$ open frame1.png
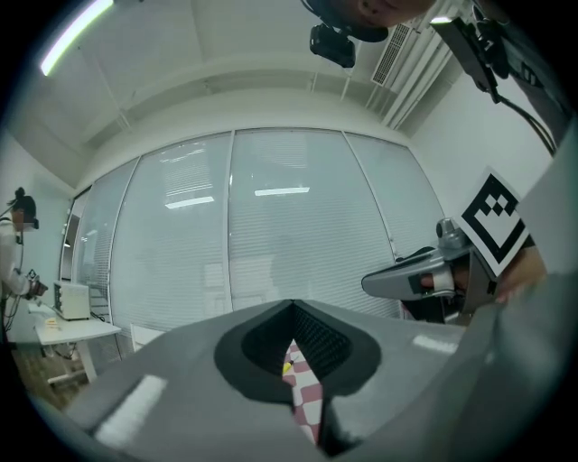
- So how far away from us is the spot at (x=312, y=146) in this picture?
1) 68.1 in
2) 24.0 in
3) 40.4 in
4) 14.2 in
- 3
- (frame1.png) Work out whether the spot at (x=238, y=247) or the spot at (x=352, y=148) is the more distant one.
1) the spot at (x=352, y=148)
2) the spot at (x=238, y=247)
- 1
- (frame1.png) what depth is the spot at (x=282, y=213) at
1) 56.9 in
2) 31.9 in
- 2
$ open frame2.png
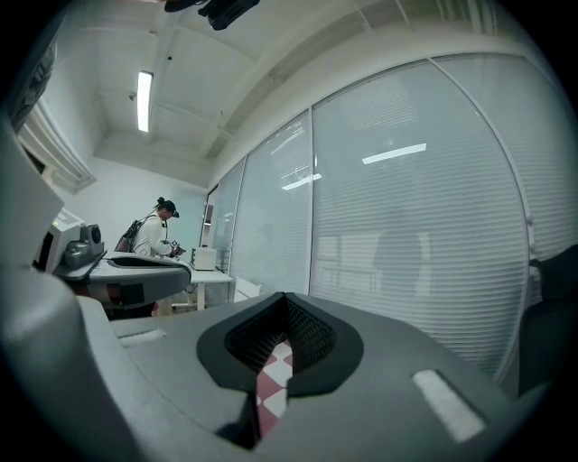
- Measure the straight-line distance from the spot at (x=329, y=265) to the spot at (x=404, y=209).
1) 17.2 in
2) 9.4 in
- 1
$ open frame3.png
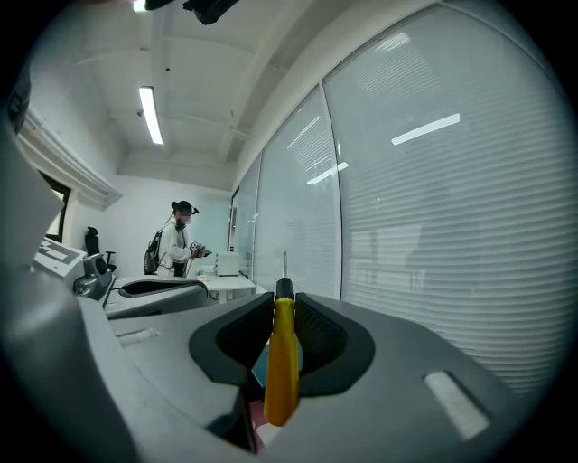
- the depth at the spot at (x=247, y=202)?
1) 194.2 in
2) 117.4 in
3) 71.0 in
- 3
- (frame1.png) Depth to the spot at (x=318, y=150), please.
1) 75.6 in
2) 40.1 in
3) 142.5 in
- 2
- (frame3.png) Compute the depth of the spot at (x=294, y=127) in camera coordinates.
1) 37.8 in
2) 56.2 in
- 1
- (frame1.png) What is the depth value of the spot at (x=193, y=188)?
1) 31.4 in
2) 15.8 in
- 1
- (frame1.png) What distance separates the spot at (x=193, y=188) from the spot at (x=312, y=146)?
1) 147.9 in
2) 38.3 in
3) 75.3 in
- 2
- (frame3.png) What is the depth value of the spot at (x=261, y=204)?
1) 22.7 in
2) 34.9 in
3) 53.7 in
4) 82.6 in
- 3
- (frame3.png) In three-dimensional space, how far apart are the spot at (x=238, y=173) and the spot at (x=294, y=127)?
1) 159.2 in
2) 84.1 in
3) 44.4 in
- 2
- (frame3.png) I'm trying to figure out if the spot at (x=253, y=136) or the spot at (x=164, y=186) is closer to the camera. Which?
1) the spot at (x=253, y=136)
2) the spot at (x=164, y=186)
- 1
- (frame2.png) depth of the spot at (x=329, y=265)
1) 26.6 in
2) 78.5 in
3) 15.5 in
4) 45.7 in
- 1
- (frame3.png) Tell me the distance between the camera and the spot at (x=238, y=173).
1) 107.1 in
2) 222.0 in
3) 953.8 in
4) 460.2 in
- 1
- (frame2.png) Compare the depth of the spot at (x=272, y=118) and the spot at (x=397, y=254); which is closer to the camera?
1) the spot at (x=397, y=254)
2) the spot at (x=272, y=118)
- 1
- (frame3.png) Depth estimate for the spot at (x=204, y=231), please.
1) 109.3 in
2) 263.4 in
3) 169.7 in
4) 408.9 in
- 1
